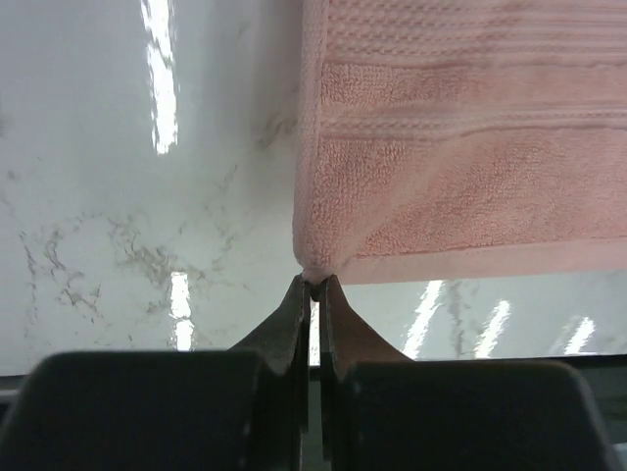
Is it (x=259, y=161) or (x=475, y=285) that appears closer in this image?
(x=259, y=161)

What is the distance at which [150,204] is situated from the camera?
0.168 meters

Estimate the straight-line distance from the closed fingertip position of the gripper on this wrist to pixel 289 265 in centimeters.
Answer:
5.2

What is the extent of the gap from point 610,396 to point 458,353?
6.80 inches

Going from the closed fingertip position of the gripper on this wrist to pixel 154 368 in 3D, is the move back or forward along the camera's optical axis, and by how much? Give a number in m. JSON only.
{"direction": "back", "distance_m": 0.116}

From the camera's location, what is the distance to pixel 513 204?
192 millimetres

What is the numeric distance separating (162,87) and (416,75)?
0.098 meters

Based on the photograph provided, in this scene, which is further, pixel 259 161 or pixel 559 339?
pixel 559 339

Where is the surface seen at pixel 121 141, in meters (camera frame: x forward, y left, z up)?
(0.152, 0.079, 0.038)

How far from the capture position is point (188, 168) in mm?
163

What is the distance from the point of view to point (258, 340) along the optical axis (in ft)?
0.278

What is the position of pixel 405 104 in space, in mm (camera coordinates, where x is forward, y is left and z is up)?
(153, -34, 53)

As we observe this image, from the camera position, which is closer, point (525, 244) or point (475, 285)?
point (525, 244)

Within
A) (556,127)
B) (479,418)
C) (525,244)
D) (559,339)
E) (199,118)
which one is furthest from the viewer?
(559,339)

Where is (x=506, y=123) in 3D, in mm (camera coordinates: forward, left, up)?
(171, -84, 51)

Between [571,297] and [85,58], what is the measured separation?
29.4 centimetres

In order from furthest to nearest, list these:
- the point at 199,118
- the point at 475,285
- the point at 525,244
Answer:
the point at 475,285 > the point at 525,244 > the point at 199,118

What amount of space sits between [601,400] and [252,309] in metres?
0.314

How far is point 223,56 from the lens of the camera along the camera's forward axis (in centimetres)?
14.2

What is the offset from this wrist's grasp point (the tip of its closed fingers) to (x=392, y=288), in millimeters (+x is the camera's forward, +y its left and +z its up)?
(70, -44, -11)

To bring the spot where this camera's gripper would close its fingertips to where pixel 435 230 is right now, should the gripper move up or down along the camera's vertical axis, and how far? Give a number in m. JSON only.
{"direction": "up", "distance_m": 0.022}

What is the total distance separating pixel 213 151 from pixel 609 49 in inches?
6.74

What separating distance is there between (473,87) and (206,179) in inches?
4.70

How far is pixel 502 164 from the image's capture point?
0.591ft

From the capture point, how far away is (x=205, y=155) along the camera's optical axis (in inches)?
6.34

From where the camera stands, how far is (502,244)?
0.201 m

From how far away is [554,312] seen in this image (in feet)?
0.840
